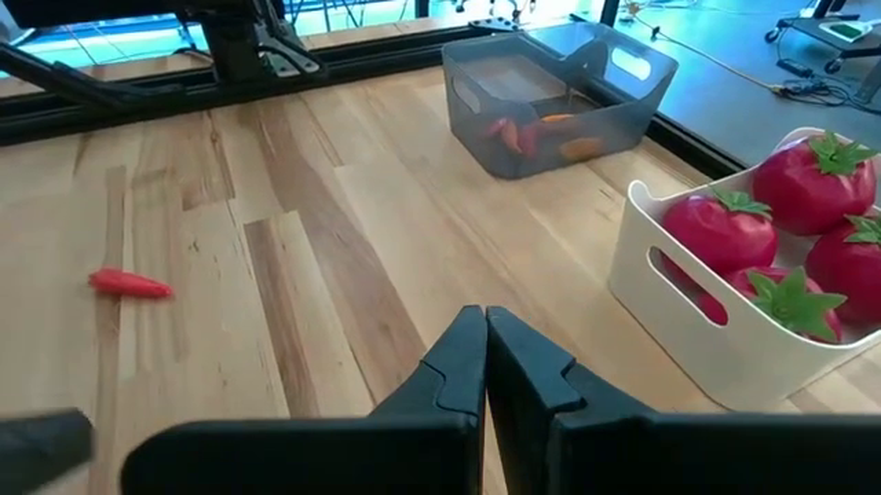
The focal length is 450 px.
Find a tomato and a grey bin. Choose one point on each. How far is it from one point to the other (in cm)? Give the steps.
Tomato: pixel (815, 178), depth ≈ 28.8 cm
Grey bin: pixel (573, 69), depth ≈ 54.5 cm
Offset in the image plane ≈ 19.5 cm
Depth offset = 54.5 − 28.8 = 25.7 cm
Straight-line distance = √(offset in the image plane² + depth offset²) = √(19.5² + 25.7²) = 32.3 cm
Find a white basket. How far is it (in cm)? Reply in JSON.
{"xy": [748, 359], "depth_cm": 22.6}
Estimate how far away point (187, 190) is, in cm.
39.6
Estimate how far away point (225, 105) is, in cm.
50.7
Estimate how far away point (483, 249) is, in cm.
34.8
